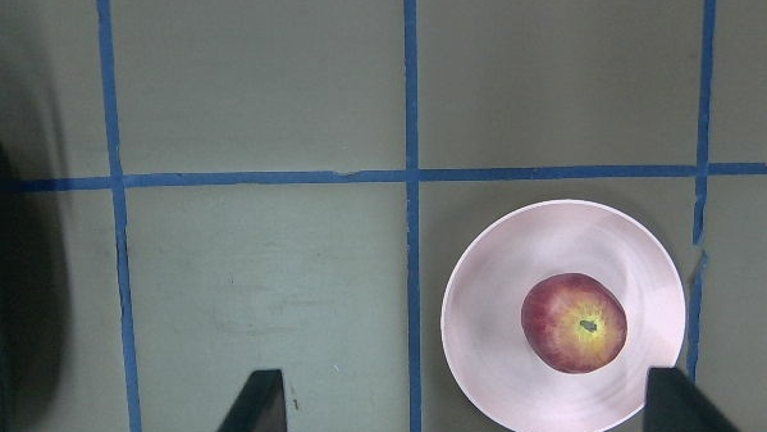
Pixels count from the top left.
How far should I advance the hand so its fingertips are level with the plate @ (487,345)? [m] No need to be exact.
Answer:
0.33m
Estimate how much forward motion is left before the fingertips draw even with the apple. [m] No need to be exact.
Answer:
0.27m
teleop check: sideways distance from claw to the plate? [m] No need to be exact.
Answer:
0.04m right
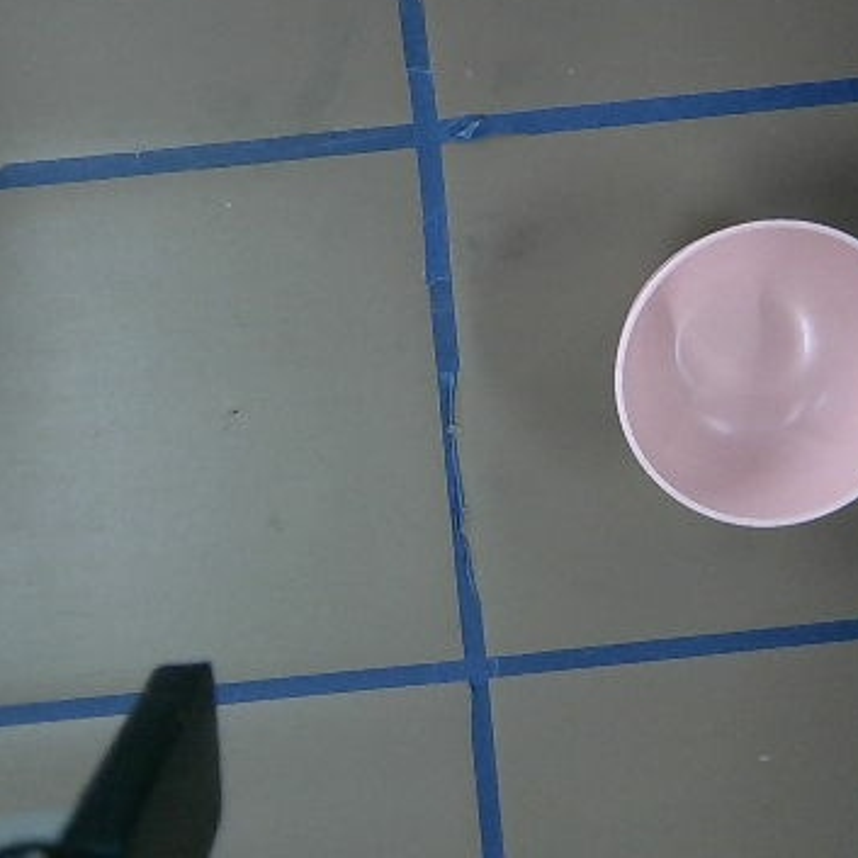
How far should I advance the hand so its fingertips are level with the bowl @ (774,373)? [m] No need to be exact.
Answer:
0.32m
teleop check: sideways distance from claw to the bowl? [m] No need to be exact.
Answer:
0.11m right
